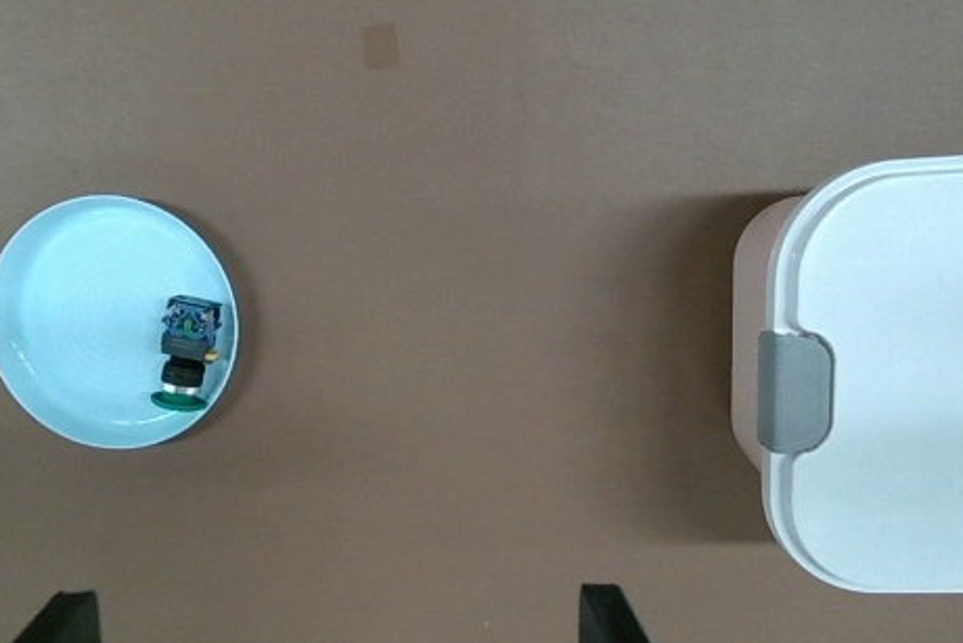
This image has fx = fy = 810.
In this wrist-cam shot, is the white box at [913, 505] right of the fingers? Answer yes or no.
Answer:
Yes
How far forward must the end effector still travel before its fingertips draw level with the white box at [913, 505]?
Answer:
Approximately 26.2 centimeters
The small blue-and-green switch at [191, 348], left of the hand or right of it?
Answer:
Left
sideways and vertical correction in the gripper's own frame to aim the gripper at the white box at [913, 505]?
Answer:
28.7 centimeters right; 7.3 centimeters down
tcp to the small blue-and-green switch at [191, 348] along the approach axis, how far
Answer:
Approximately 40.4 centimeters
